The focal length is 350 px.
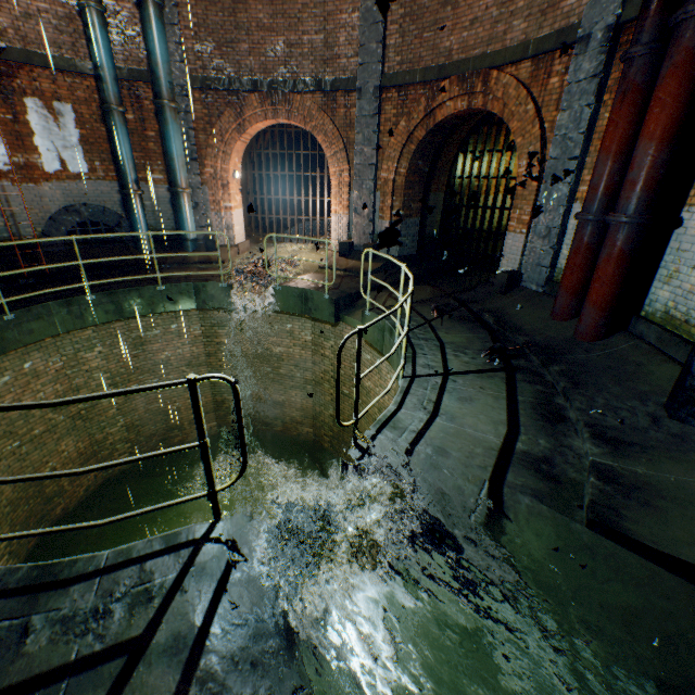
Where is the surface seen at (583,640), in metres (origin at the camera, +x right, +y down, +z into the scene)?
(1.49, 1.84, 2.19)

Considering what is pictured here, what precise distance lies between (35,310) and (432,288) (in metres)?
9.02

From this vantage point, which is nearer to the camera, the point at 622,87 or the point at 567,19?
the point at 622,87

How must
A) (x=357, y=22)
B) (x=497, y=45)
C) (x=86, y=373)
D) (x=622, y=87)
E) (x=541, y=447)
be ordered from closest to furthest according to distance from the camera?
(x=541, y=447) → (x=622, y=87) → (x=497, y=45) → (x=86, y=373) → (x=357, y=22)

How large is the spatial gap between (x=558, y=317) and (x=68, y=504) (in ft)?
38.0

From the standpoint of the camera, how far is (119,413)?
9133 mm

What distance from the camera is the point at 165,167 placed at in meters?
10.4

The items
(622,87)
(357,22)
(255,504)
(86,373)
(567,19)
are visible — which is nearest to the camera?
(622,87)

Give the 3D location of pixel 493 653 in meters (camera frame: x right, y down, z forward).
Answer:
(0.89, 1.86, 2.11)

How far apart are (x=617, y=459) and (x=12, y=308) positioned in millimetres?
9705

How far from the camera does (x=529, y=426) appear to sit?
382 centimetres

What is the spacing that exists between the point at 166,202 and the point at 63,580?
11.1 metres

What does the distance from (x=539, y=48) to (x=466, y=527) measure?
844 centimetres

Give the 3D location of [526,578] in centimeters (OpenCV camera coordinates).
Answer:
(124, 161, 242)

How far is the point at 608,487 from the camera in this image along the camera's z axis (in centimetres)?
291

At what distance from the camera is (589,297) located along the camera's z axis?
17.3ft

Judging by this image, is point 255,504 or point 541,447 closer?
point 541,447

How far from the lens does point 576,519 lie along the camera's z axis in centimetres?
275

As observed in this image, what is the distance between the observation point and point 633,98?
4719 mm

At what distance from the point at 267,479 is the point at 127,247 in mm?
8745

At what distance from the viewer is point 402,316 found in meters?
6.89

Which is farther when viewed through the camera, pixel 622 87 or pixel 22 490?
pixel 22 490

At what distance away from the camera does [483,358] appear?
5293mm
